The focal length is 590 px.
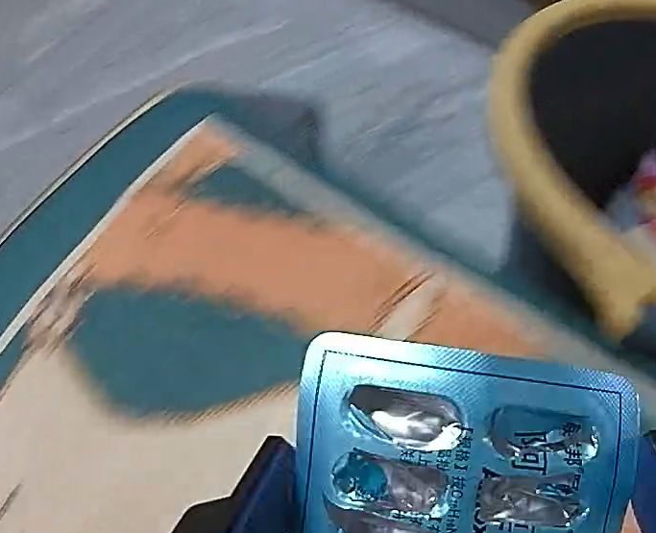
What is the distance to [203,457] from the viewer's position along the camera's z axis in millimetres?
242

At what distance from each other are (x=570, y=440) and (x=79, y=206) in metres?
0.299

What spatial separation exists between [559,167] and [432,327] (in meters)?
0.240

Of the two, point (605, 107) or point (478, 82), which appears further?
point (478, 82)

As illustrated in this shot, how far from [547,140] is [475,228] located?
185mm

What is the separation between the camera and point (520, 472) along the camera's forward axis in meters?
0.103

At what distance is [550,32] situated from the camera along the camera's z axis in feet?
1.048

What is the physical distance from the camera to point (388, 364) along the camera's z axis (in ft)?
0.368

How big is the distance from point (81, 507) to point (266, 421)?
0.323ft

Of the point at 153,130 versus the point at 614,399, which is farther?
the point at 153,130

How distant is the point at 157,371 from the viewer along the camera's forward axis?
10.45 inches

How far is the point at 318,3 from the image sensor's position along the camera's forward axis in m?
0.802

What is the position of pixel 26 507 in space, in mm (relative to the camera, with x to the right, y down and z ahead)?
(-150, 108, 239)

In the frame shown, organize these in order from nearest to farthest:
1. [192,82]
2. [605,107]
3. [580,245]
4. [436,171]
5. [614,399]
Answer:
1. [614,399]
2. [580,245]
3. [605,107]
4. [436,171]
5. [192,82]

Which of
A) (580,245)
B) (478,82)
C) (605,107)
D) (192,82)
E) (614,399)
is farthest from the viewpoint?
(192,82)

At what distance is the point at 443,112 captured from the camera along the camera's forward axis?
25.69 inches

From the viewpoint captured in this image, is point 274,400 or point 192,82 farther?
point 192,82

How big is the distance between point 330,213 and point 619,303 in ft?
0.471

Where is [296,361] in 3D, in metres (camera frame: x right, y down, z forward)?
(-0.014, 0.041, 0.258)

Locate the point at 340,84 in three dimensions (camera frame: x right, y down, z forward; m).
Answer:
(0.009, -0.219, 0.696)

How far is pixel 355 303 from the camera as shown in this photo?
26.6 centimetres

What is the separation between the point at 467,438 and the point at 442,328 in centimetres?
14.9

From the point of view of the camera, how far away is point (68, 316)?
28.7 centimetres
